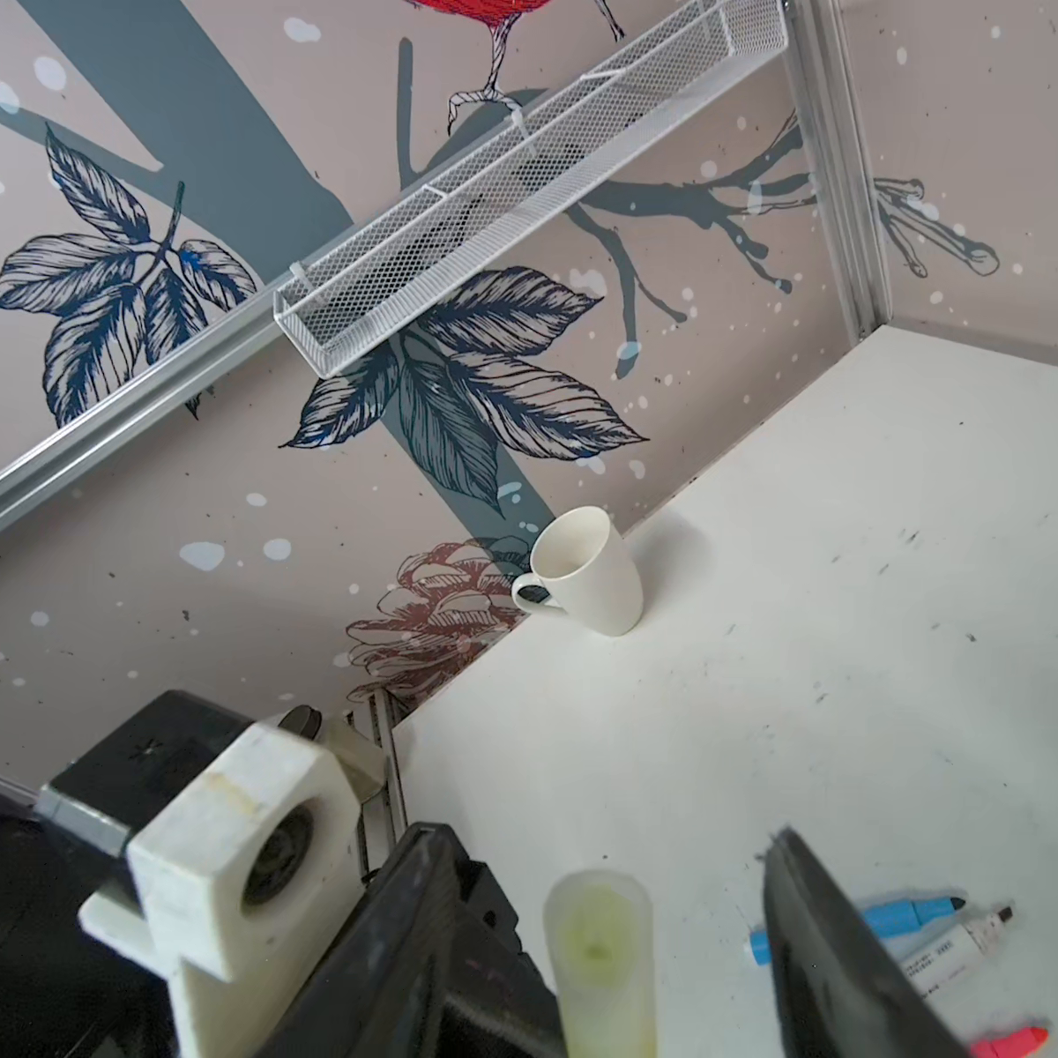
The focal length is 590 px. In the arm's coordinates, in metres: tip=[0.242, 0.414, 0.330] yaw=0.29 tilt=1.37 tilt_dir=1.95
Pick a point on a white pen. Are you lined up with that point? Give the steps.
White pen: pixel (955, 954)
Going straight down, the gripper lands: below the image
Offset right in the image: about 0.058 m
Offset up in the image: about 0.065 m
Image right, in the arm's axes = (cos(yaw), sin(yaw)) = (cos(0.29), sin(0.29)) = (0.958, 0.286)
Image up, in the arm's axes = (-sin(yaw), cos(yaw)) = (-0.286, 0.958)
Move = offset right * image right + offset up * image up = 0.058 * (0.958, 0.286) + 0.065 * (-0.286, 0.958) = (0.037, 0.079) m
Target = tip + move = (0.242, 0.414) + (0.037, 0.079) = (0.279, 0.493) m
Distance to move = sqrt(0.037^2 + 0.079^2) = 0.087 m
Lined up (within 0.02 m)? 0.087 >= 0.02, so no
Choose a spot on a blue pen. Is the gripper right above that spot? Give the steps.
Blue pen: pixel (901, 916)
Going straight down, the gripper lands: below the image
Offset right in the image: about 0.039 m
Offset up in the image: about 0.084 m
Image right, in the arm's axes = (cos(yaw), sin(yaw)) = (cos(0.29), sin(0.29)) = (0.958, 0.286)
Image up, in the arm's axes = (-sin(yaw), cos(yaw)) = (-0.286, 0.958)
Move = offset right * image right + offset up * image up = 0.039 * (0.958, 0.286) + 0.084 * (-0.286, 0.958) = (0.013, 0.092) m
Target = tip + move = (0.242, 0.414) + (0.013, 0.092) = (0.255, 0.506) m
Distance to move = sqrt(0.013^2 + 0.092^2) = 0.093 m
Lined up (within 0.02 m)? 0.093 >= 0.02, so no
